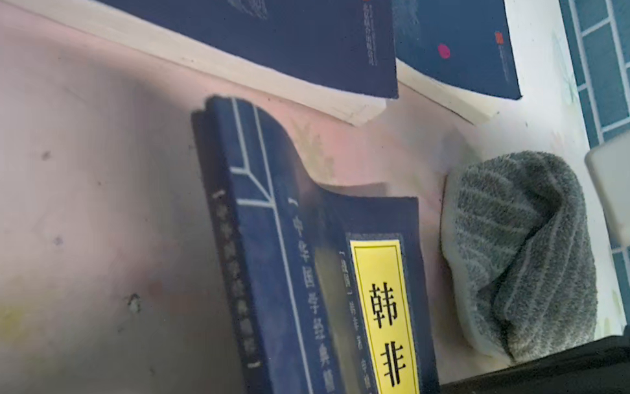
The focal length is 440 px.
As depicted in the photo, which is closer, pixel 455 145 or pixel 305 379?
pixel 305 379

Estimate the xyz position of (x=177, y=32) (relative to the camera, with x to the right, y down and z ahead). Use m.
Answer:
(-0.036, -0.039, 0.134)

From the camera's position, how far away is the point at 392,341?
14.5 cm

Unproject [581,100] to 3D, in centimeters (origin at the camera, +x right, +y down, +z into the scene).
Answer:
(36.6, -11.9, 59.6)

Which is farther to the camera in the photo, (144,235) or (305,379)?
(144,235)

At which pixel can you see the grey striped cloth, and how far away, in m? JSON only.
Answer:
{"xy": [523, 265], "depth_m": 0.226}

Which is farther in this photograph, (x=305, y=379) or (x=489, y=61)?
(x=489, y=61)

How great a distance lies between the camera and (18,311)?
0.096 metres

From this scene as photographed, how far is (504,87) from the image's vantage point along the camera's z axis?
0.263 meters

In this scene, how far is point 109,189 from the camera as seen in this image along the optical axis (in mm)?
117

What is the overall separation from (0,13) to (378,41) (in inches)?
4.48

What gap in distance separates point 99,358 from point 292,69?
100mm

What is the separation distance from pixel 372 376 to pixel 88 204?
89 millimetres

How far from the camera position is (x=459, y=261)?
21.6cm

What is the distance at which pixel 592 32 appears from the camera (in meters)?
0.594

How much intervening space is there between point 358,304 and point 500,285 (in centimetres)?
13.0

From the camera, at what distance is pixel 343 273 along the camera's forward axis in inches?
5.19

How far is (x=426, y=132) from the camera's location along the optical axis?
0.238 meters
